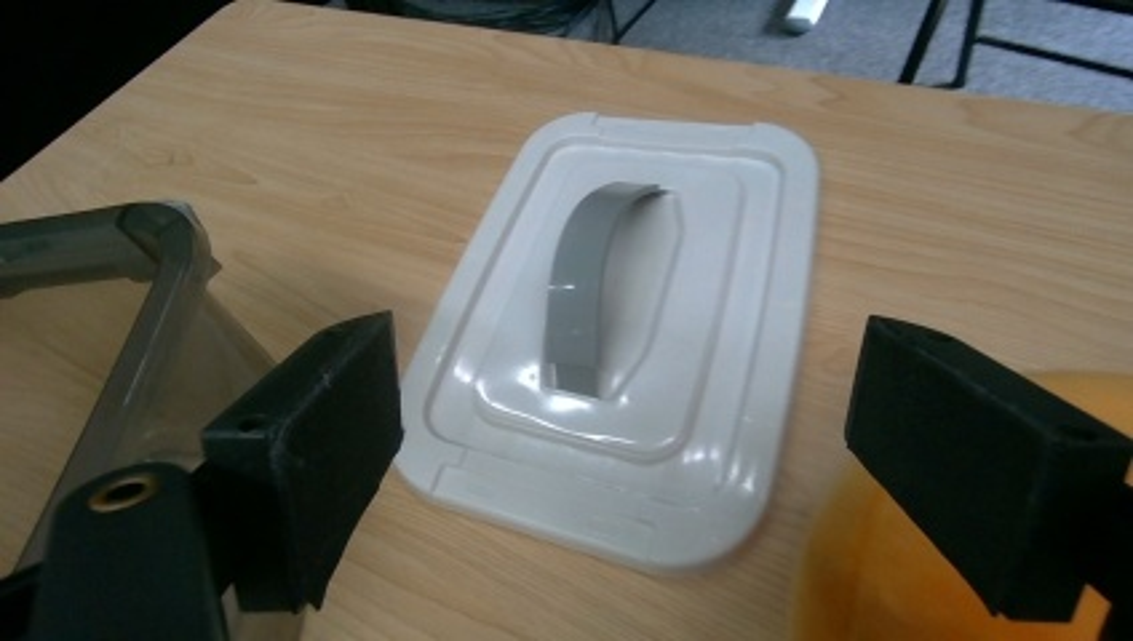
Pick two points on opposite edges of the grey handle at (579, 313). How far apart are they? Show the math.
Actual size ≈ 10.1 cm
Edges: (556, 388), (620, 184)
Size in the image = √((620 − 556)² + (388 − 184)²) = 214 px
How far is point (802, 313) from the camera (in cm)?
25.5
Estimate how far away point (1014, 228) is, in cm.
26.8
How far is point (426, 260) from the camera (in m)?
0.327
